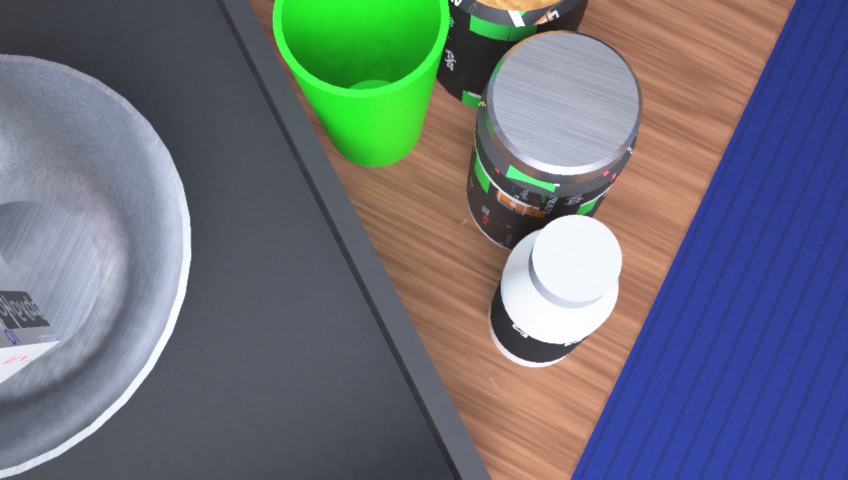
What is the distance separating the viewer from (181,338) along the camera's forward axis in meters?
0.414

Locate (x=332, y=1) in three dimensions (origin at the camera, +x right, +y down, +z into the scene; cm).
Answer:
(-3.8, -10.0, 38.0)

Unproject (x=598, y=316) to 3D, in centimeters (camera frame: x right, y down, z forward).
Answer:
(6.3, 2.8, 32.8)

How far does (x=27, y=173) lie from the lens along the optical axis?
0.428 meters

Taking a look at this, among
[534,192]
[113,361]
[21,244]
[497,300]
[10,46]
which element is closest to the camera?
[534,192]

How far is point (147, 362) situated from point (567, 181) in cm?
18.0

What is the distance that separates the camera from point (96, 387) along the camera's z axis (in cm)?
38.8

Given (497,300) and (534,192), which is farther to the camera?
(497,300)

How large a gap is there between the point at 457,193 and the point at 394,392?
10.0cm

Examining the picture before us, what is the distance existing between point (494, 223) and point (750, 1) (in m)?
0.190

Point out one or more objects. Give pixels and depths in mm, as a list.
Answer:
- cup [365, 61]: 430 mm

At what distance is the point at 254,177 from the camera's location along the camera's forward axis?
17.09 inches

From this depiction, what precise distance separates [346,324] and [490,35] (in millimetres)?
145

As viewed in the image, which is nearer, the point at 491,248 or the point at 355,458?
the point at 355,458

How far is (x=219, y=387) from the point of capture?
40.8 cm

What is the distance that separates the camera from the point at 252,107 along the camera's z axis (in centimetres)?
44.4

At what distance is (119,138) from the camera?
407mm

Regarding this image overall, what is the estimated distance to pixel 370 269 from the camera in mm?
348
